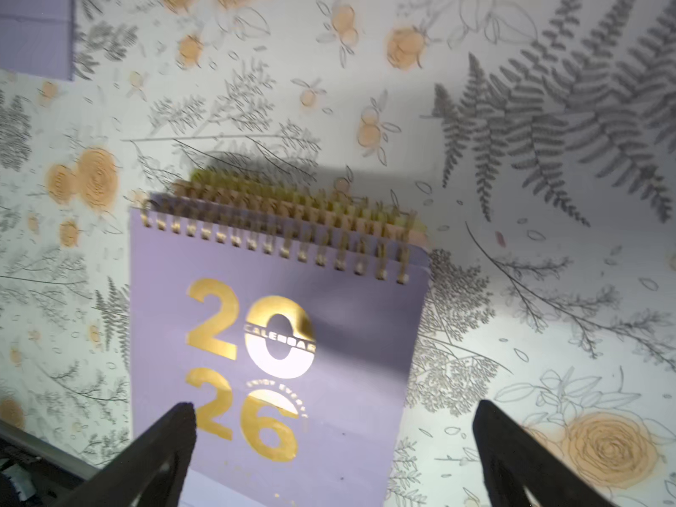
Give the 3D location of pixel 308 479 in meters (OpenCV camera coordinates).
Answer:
(-0.016, 0.110, 0.147)

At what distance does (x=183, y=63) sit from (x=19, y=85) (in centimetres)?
16.7

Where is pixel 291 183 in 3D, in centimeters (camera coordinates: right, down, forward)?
(-3.0, -4.1, 17.9)

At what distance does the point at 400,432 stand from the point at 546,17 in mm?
219

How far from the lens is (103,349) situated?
0.24 metres

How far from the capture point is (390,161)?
0.16m

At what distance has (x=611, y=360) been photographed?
14.6 cm

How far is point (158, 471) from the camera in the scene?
79mm

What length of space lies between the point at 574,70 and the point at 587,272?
90 millimetres

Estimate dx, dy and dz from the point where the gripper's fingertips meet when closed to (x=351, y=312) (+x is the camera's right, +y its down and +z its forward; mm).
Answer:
(8, -27, 33)

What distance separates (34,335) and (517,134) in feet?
1.36

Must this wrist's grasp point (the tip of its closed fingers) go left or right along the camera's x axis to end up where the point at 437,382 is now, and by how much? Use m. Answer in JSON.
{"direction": "right", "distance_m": 0.060}

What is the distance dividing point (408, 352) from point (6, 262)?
371 millimetres

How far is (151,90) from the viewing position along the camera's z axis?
0.649 feet

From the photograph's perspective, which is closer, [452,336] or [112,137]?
[452,336]

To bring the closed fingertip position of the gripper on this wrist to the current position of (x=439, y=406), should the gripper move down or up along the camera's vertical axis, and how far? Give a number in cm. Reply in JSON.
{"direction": "down", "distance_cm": 3.3}

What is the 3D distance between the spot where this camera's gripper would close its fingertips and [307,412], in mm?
53

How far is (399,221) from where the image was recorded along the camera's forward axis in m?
0.16

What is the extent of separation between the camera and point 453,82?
151 mm

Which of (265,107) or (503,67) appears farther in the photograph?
(265,107)

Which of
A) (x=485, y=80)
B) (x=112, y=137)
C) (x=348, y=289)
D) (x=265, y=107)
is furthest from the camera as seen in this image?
(x=112, y=137)

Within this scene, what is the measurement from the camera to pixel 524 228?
0.15m

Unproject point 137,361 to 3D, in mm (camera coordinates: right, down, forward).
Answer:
(-119, 60, 164)

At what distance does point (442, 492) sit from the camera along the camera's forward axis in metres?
0.17

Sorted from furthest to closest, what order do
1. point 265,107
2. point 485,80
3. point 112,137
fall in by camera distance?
1. point 112,137
2. point 265,107
3. point 485,80

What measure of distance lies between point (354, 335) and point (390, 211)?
0.07 metres

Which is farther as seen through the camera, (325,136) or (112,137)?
(112,137)
